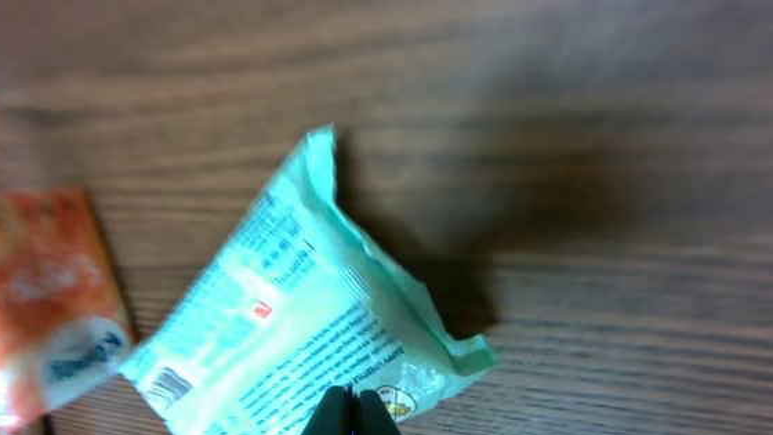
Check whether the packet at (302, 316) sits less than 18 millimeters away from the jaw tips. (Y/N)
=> N
